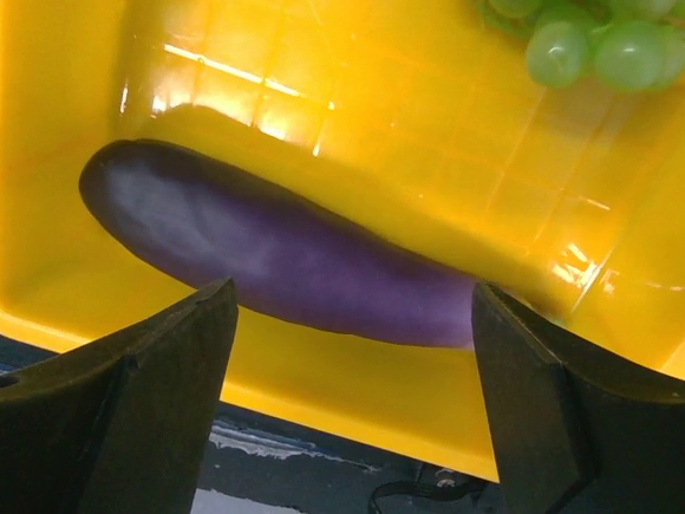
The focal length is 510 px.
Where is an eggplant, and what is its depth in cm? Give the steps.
Pixel: (209, 223)
Edge pixels: (254, 309), (303, 196)
Span in pixels = √((303 − 254)² + (309 − 196)²) = 123 px
Physical span ≈ 4.7 cm
Distance from the camera = focal length × physical span ÷ span in pixels = 510 × 4.7 ÷ 123 = 19.5 cm
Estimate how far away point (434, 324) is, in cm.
19.9
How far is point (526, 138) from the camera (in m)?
0.205
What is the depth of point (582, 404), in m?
0.069
